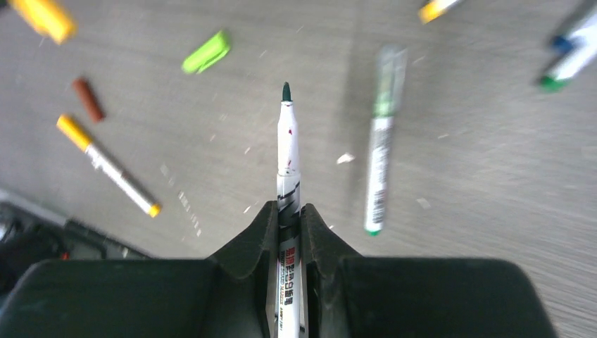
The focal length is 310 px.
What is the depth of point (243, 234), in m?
0.102
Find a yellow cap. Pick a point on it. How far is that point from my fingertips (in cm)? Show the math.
Where the fingertips would meet: at (288, 209), depth ≈ 14.9 cm
Yellow cap: at (67, 124), depth ≈ 31.5 cm
Forward = object depth − fingertip depth = 31.5 − 14.9 = 16.6 cm
Right of the fingertips ≈ -23.5 cm
Down from the fingertips ≈ -6.8 cm
Distance = √(forward² + right² + down²) = √(16.6² + (-23.5)² + (-6.8)²) = 29.6 cm
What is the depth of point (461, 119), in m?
0.189
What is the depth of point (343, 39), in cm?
19.7
